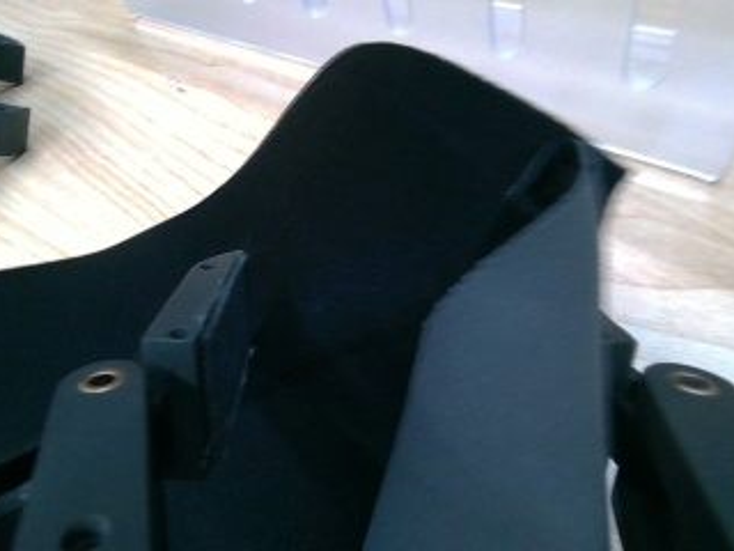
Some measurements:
Estimate the distance that separates pixel (691,400) and pixel (292,47). Answer in inches. Leave out the unit.

8.0

Estimate the camera's range to pixel (322,267). Answer in inches. Leave out the unit.

5.5

How do pixel (691,400) and pixel (297,44) compare, which is closer to the camera?

pixel (691,400)

Looking at this photo, what's the depth of pixel (10,239), in inches? Leave out the unit.

7.5

